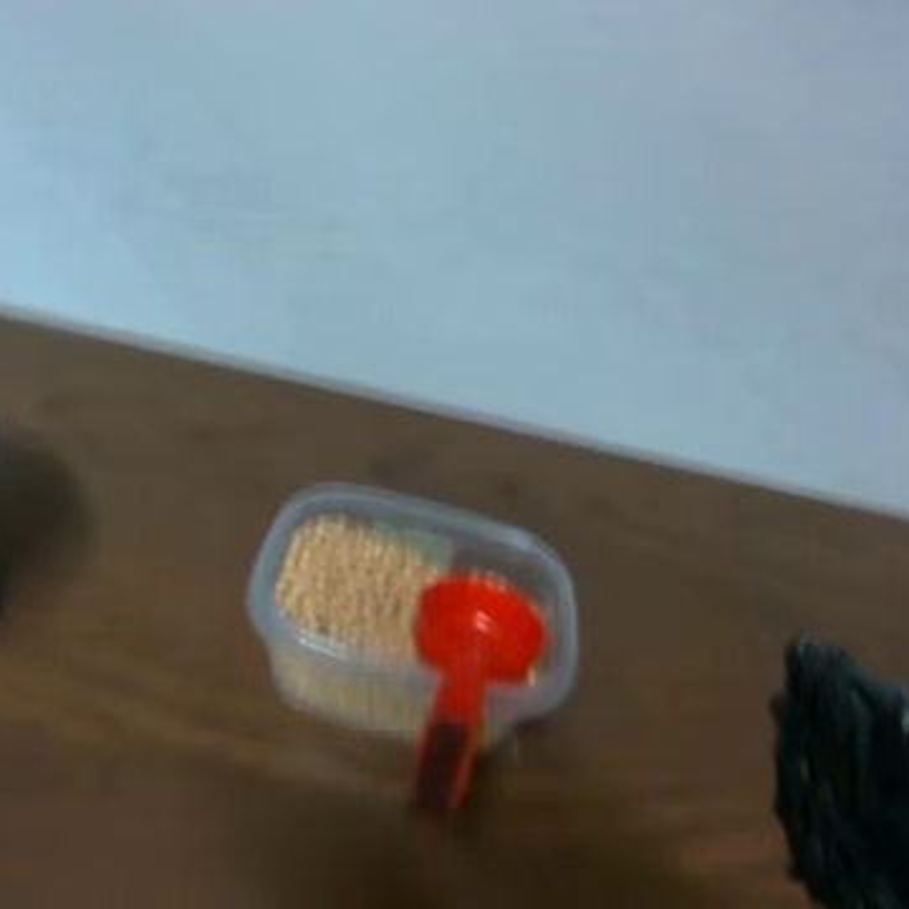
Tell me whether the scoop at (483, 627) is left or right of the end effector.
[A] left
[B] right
B
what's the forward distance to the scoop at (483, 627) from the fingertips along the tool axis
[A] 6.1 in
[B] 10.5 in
B
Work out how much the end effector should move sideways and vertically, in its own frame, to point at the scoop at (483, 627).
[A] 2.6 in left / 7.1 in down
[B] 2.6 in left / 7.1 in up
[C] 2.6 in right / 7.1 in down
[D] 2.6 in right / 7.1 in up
C
